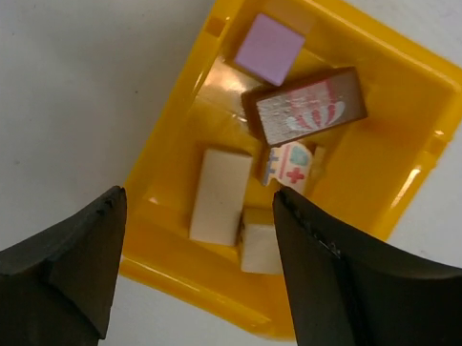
If the photo were read like a map with north at the top, which of the plain tan block at (x=225, y=170) or the purple cube at (x=268, y=51) would be further north?
the purple cube
Swinging the camera left or right: which one points it more away from the brown block at (x=319, y=103)?
left
In a per-half count of items, which half's total, left or right, does the brown block at (x=319, y=103) not add to?
left
A graduated filter darkens the photo progressively toward its top edge. Which of the pale tan block at (x=260, y=252) or the purple cube at (x=268, y=51) gets darkened more?
the purple cube
